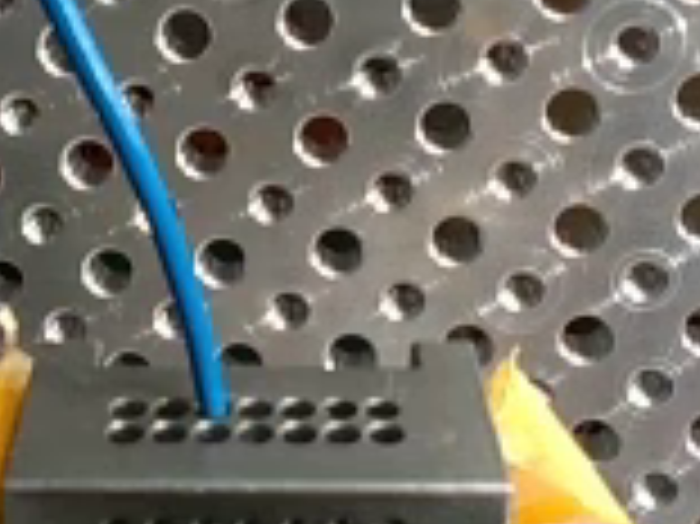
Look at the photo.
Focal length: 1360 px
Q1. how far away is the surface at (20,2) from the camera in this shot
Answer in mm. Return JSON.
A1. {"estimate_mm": 216}

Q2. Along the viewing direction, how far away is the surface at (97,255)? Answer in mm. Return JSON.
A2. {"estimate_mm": 234}

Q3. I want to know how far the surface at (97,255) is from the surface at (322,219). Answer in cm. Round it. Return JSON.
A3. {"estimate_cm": 4}

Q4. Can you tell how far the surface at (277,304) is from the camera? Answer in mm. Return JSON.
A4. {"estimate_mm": 238}

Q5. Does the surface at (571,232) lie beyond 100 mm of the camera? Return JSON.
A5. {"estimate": true}

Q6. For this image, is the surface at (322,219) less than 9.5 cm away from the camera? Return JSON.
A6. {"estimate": false}

